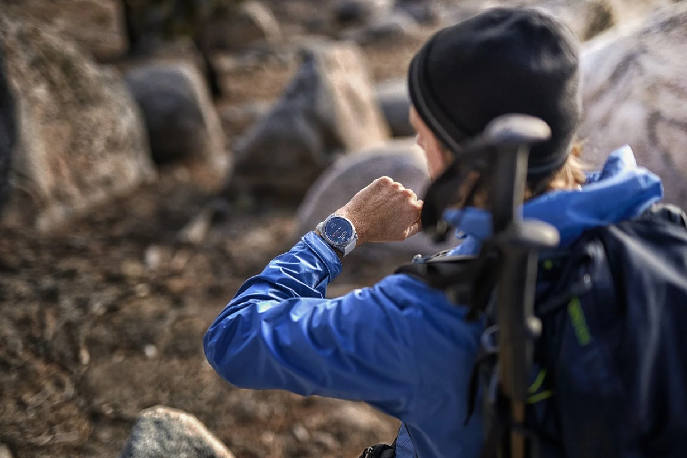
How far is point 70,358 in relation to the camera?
3.18 metres

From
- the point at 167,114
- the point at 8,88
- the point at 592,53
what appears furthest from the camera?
the point at 167,114

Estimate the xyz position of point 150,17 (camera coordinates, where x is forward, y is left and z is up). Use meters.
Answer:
(12.74, 4.05, 4.45)

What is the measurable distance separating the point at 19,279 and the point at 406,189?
317 cm

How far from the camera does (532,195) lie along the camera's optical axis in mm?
1193

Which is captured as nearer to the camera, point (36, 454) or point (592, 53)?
point (36, 454)

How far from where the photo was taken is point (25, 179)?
4.39 meters

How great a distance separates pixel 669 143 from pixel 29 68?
4398 mm

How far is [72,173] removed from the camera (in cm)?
494

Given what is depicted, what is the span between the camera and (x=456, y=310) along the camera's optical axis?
1.15 meters

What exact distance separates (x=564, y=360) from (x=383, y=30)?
45.5 feet

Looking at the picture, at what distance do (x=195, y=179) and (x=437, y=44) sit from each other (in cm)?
541

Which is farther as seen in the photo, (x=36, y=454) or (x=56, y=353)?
(x=56, y=353)

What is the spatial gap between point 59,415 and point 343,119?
3947 mm

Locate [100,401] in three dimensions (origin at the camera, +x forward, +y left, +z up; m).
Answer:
(2.96, 1.18, -0.84)

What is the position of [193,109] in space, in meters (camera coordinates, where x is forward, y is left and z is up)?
(6.70, 1.66, 1.32)

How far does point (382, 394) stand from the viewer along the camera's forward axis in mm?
1191

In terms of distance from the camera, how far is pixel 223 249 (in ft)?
15.7

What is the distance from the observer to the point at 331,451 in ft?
9.12

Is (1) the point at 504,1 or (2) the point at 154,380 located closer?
(2) the point at 154,380

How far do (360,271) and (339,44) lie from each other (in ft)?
12.6

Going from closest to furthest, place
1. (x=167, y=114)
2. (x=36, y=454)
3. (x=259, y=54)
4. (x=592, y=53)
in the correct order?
1. (x=36, y=454)
2. (x=592, y=53)
3. (x=167, y=114)
4. (x=259, y=54)

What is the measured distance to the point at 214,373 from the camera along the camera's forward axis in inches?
128
